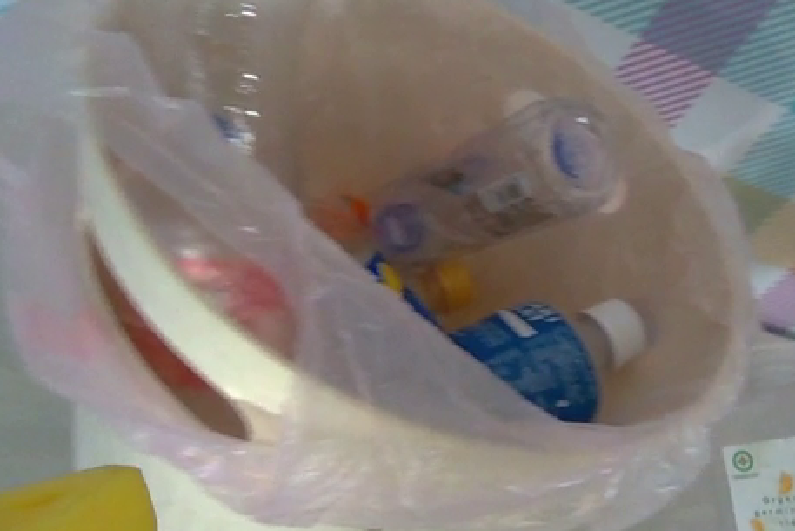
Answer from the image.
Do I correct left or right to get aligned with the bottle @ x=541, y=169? right
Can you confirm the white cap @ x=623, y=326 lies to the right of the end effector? yep
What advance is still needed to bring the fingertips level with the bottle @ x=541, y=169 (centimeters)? about 20.7cm
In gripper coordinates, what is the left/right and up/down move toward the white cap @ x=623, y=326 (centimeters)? right 6.3cm; down 10.2cm
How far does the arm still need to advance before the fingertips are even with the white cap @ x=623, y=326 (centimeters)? about 20.0cm
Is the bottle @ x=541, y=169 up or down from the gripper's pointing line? down
